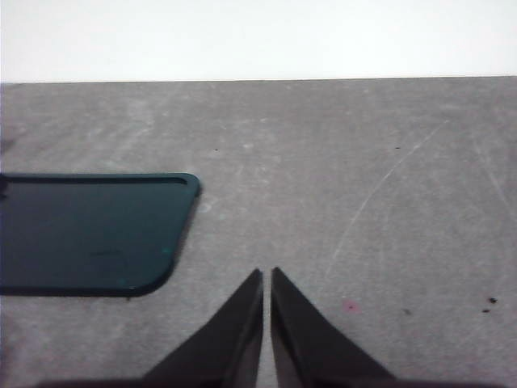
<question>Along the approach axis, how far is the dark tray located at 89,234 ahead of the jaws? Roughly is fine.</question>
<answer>About 0.18 meters.</answer>
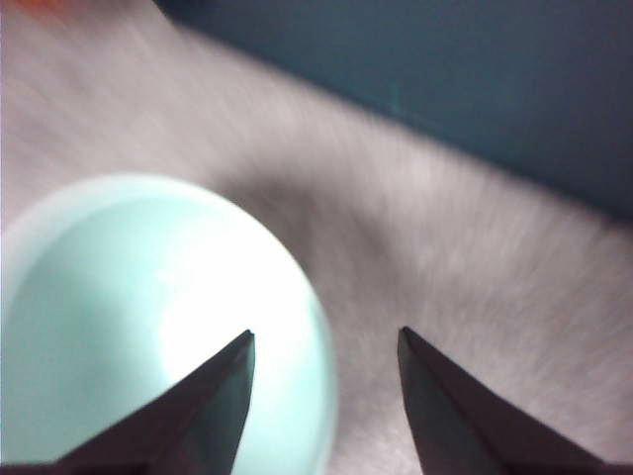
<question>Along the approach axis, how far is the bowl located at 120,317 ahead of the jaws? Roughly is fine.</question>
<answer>About 0.05 meters.</answer>
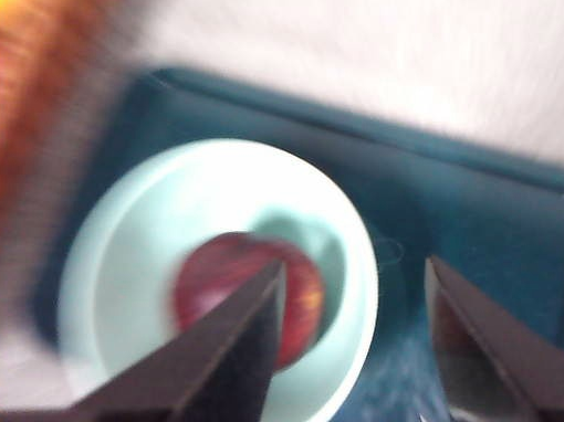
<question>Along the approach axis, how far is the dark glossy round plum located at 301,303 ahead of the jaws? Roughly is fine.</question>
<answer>About 0.06 meters.</answer>
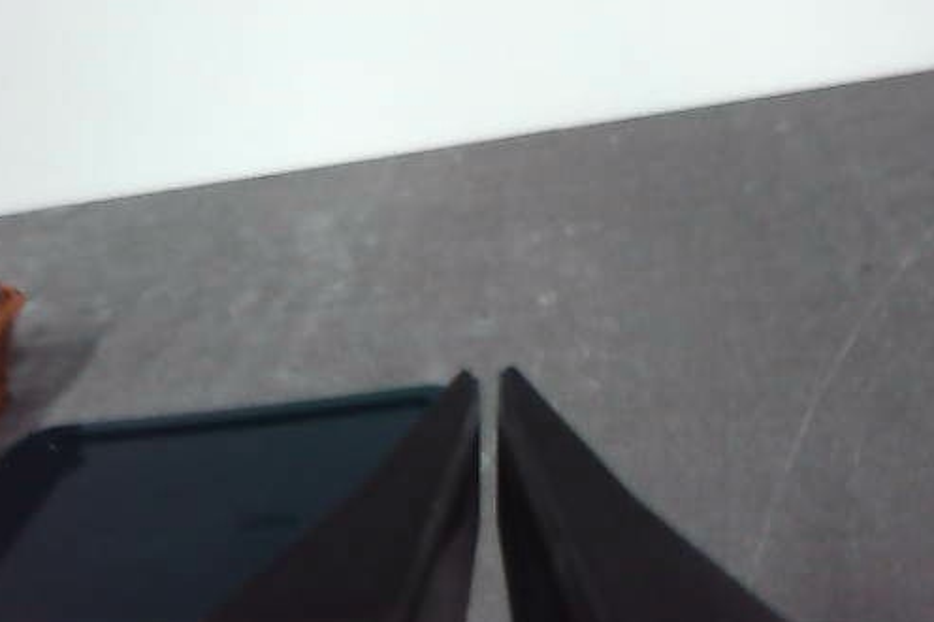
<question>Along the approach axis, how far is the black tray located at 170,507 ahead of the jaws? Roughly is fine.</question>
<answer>About 0.23 meters.</answer>
